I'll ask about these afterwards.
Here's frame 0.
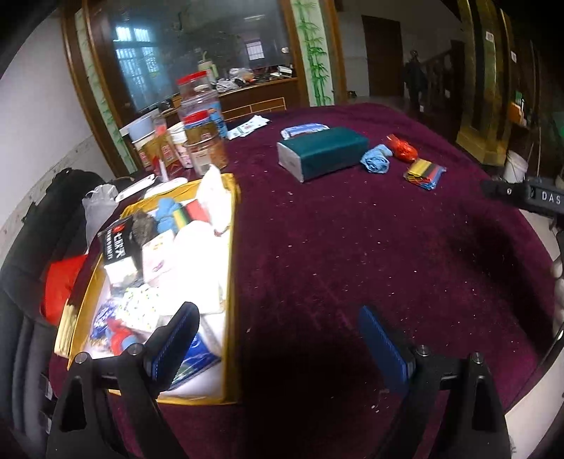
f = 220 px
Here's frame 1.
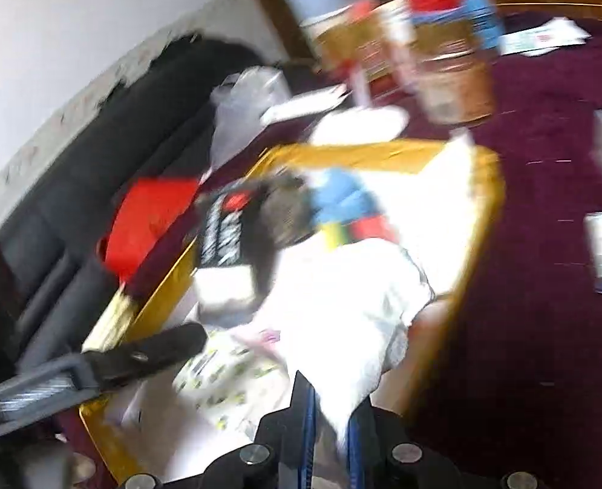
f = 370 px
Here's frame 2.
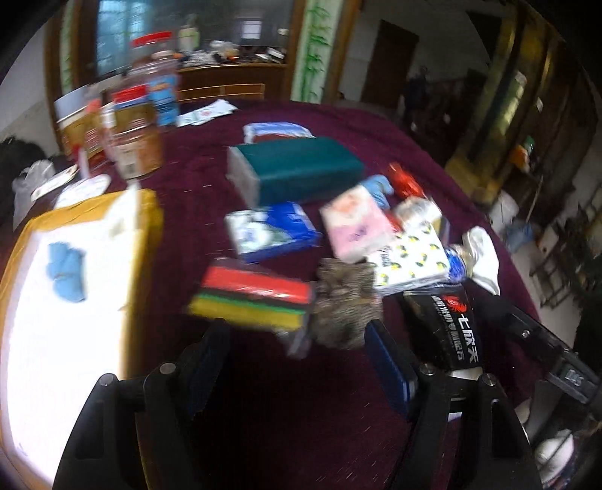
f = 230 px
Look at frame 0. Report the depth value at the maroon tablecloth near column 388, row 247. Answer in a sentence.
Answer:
Relative to the camera, the maroon tablecloth near column 388, row 247 sits at a depth of 23.3 cm.
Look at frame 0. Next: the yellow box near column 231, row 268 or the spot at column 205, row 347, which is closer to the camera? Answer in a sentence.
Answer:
Looking at the yellow box near column 231, row 268 and the spot at column 205, row 347, the camera sits closer to the spot at column 205, row 347.
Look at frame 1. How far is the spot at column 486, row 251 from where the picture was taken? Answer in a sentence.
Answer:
The camera's distance to the spot at column 486, row 251 comes out to 23.0 cm.
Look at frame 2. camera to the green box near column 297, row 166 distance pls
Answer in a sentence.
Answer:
From where the picture was taken, the green box near column 297, row 166 is about 22.8 cm away.
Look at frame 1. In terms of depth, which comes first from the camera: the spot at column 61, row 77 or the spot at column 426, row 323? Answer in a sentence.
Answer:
For the spot at column 61, row 77 versus the spot at column 426, row 323, closer to the camera is the spot at column 426, row 323.
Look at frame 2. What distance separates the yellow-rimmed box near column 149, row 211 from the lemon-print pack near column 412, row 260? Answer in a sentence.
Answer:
The segment joining the yellow-rimmed box near column 149, row 211 and the lemon-print pack near column 412, row 260 has a length of 24.3 cm.
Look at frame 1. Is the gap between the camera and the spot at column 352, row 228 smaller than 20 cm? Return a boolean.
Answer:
False
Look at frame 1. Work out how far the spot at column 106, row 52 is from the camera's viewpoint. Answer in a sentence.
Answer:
The depth of the spot at column 106, row 52 is 118.8 cm.
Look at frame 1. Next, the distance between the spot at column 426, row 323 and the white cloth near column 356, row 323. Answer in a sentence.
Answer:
The actual distance between the spot at column 426, row 323 and the white cloth near column 356, row 323 is close to 7.7 cm.
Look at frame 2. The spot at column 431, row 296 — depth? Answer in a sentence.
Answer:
The camera sees the spot at column 431, row 296 at a depth of 18.4 cm.
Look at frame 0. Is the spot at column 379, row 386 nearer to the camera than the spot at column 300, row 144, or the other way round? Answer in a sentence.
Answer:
Comparing how far the spot at column 300, row 144 and the spot at column 379, row 386 are from the camera, the nearer is the spot at column 379, row 386.
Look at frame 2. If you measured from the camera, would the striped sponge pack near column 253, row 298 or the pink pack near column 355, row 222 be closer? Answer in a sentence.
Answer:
For the striped sponge pack near column 253, row 298 versus the pink pack near column 355, row 222, closer to the camera is the striped sponge pack.
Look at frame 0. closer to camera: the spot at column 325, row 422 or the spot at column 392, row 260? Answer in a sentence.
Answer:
Depth-wise, of the spot at column 325, row 422 and the spot at column 392, row 260, the nearer is the spot at column 325, row 422.
